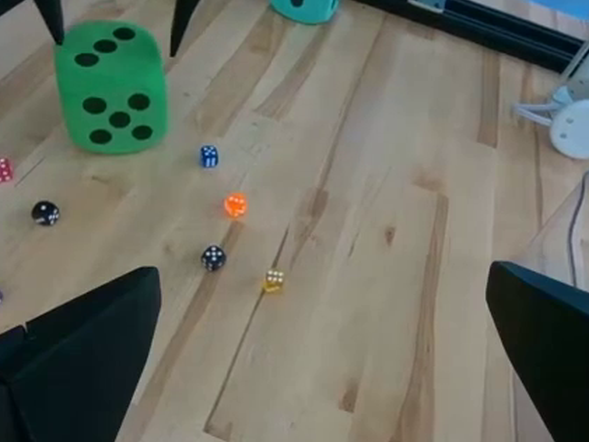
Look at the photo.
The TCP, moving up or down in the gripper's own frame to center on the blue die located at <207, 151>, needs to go 3.4 centimeters down.
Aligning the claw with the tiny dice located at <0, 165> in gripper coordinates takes 23.4 centimeters to the left and 3.3 centimeters down.
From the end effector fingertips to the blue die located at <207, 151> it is 30.5 centimeters.
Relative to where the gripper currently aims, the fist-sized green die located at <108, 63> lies 14.8 centimeters to the left and 4.0 centimeters up.
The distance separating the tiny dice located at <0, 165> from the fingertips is 33.8 centimeters.
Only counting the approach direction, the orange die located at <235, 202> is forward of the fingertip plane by 25.3 centimeters.
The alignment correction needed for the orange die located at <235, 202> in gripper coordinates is 5.6 centimeters to the left and 6.7 centimeters down.
